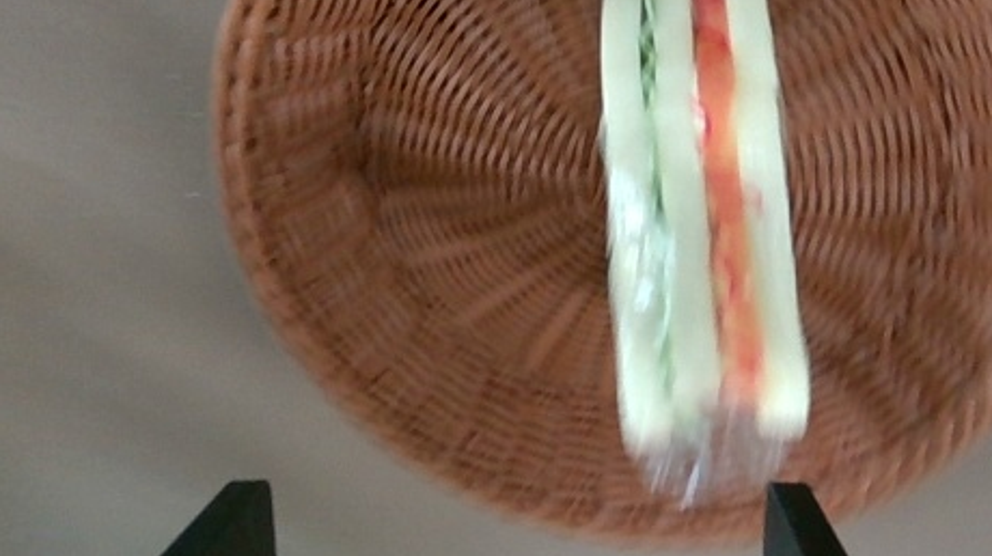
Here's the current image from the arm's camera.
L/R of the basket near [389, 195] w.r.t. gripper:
Left.
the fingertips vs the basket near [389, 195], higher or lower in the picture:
Lower.
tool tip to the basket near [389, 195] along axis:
18.0 centimetres.
